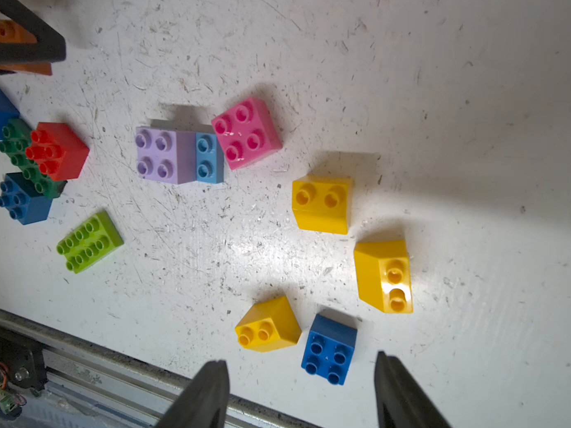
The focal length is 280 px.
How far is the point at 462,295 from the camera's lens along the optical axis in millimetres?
167

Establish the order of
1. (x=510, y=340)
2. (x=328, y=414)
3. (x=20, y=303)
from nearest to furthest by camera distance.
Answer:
(x=510, y=340), (x=328, y=414), (x=20, y=303)

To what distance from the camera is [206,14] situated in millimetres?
183

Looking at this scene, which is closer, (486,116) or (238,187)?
(486,116)

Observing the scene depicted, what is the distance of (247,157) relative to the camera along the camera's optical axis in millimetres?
171

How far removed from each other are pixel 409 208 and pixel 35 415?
1.631 ft

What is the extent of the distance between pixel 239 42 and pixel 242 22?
0.010 metres

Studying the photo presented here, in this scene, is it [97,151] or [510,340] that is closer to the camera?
[510,340]

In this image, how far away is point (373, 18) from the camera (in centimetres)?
15.2

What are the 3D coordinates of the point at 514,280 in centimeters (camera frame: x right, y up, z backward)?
(13.4, -3.6, -15.6)

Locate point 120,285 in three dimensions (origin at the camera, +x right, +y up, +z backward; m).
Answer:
(-0.152, -0.062, -0.260)

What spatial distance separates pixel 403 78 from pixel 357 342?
16.4 cm

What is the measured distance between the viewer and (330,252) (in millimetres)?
188

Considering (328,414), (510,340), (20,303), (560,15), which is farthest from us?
(20,303)

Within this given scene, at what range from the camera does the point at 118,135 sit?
225 mm

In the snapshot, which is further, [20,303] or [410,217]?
[20,303]

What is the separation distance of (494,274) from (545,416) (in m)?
0.100

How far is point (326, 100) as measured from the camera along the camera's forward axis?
0.553 feet

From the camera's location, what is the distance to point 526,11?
13.4cm

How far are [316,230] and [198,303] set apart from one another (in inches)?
5.03

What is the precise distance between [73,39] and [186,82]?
10.1 cm

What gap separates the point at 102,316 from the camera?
10.86 inches

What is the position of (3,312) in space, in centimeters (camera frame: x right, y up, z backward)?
(-32.5, -10.7, -32.9)
